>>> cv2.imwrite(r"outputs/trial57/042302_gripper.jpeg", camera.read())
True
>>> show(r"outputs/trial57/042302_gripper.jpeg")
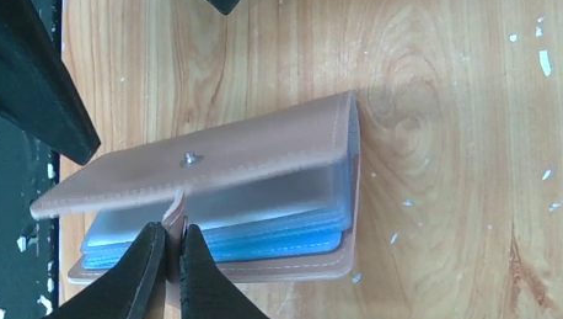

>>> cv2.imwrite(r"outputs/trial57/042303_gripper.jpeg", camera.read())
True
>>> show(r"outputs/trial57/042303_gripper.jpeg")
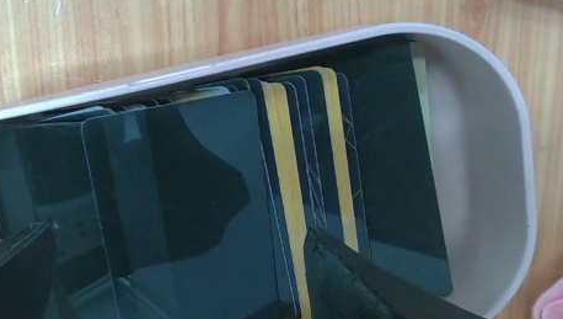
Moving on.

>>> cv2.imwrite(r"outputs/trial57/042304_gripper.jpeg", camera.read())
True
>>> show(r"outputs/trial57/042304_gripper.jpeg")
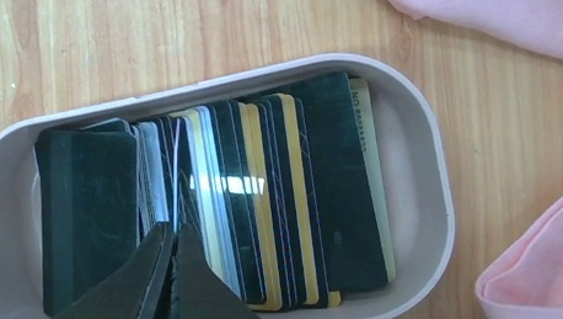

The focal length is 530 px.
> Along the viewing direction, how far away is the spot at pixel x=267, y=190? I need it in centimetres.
21.8
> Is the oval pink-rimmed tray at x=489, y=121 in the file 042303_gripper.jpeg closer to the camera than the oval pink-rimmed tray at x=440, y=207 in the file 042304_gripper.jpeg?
yes
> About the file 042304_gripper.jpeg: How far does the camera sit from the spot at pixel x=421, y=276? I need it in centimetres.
21.0
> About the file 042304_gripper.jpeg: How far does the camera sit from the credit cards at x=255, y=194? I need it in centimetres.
21.8
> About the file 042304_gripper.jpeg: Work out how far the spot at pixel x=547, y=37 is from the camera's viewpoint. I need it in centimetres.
23.2
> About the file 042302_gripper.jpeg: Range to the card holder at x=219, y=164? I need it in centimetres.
16.7
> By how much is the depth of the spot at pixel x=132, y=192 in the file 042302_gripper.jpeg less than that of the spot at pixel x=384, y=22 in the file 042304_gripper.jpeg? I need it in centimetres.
7.9
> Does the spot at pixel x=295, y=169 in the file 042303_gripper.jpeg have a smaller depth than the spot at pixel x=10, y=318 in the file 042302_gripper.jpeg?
yes
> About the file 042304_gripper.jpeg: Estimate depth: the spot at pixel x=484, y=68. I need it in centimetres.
24.2
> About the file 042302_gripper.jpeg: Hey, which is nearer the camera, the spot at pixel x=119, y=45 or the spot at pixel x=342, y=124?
spot at pixel x=342, y=124
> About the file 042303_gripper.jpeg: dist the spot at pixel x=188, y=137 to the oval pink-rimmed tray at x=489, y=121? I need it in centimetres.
9.2
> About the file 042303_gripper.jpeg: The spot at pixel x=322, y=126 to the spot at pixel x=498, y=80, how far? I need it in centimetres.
5.0
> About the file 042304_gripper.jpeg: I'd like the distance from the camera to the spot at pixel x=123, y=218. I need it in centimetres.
21.1
